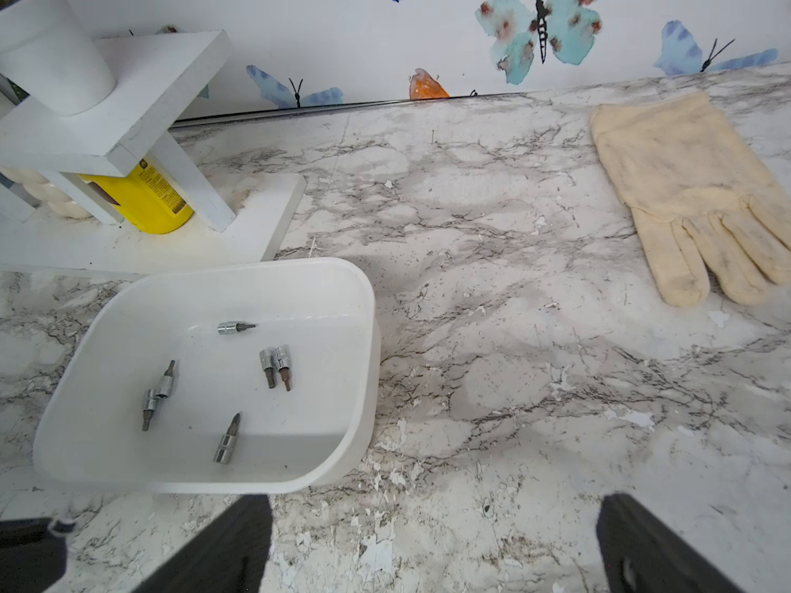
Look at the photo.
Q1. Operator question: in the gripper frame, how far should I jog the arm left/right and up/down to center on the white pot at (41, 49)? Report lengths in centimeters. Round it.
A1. 25 cm to the left / 13 cm up

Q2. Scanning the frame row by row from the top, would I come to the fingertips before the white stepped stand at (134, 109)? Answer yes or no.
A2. No

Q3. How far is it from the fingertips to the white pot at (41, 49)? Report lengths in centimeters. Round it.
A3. About 35 cm

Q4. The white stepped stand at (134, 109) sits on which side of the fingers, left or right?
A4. Left

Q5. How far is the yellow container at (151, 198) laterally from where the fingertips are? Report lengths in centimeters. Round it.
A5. 28 cm to the left

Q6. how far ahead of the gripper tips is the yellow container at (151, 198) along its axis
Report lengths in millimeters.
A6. About 312 mm

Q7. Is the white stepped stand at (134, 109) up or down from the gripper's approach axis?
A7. Up

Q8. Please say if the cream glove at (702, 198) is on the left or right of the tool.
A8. Right

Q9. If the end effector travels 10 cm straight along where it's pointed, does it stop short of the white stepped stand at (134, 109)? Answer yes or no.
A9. Yes

